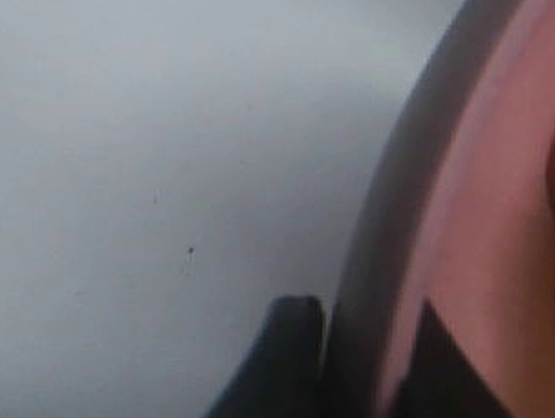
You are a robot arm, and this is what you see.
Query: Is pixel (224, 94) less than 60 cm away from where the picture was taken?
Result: yes
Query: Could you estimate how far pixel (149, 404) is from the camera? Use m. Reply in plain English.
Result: Relative to the camera, pixel (149, 404) sits at a depth of 0.276 m.
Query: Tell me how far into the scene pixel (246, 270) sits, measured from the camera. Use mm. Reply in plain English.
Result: From the viewpoint of this photo, pixel (246, 270) is 288 mm away.
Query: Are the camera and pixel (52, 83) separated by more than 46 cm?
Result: no
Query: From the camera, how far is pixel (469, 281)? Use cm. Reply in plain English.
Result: From where the picture was taken, pixel (469, 281) is about 12.9 cm away.
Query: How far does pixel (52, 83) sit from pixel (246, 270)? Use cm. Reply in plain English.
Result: In the real scene, pixel (246, 270) and pixel (52, 83) are separated by 8.2 cm, point to point.
